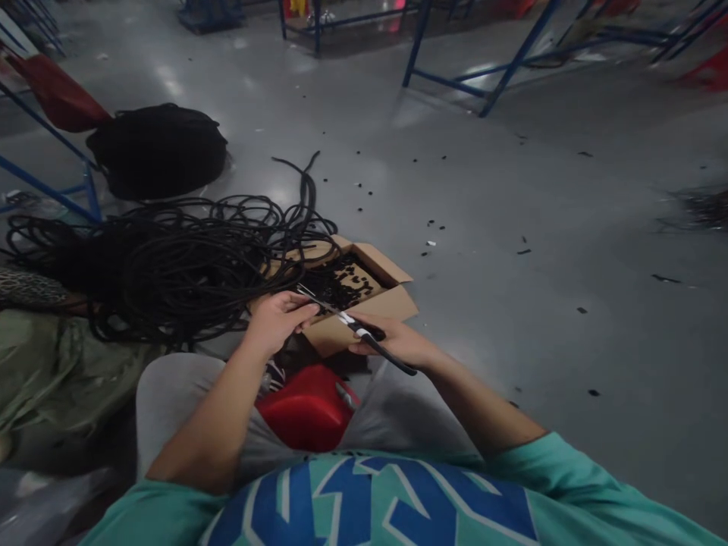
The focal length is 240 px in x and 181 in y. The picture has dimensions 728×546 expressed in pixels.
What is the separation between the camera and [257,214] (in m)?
1.209

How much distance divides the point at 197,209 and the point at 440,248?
4.422 ft

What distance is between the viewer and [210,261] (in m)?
0.828

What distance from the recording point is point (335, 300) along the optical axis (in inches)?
38.32

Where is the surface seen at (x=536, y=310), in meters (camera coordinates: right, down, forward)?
(0.683, 0.206, 1.174)

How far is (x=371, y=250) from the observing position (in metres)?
1.104

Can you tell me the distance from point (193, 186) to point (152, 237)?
0.603m

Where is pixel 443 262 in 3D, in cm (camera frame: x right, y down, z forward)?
(34.4, -6.0, 121.3)

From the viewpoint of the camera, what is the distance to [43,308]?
2.117 ft

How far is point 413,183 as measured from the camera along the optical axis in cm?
149.3

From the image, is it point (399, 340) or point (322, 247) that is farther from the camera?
point (322, 247)

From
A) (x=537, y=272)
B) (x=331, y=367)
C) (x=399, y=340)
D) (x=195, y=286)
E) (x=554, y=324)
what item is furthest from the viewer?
(x=537, y=272)

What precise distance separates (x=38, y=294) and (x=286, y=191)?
4.074 ft

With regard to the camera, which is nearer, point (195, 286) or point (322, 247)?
point (195, 286)

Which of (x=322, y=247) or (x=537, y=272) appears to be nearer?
(x=322, y=247)

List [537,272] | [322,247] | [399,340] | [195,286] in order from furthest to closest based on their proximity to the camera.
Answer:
[537,272], [322,247], [195,286], [399,340]

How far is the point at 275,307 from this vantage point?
273mm

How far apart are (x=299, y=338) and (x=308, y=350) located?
7.6 cm

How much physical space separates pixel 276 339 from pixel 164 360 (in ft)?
0.978

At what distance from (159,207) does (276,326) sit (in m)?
1.588

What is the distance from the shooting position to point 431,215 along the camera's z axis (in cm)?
137.9

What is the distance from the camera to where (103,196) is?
3.831 ft

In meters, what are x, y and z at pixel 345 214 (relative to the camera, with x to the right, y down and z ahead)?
(-0.106, -0.405, 1.286)
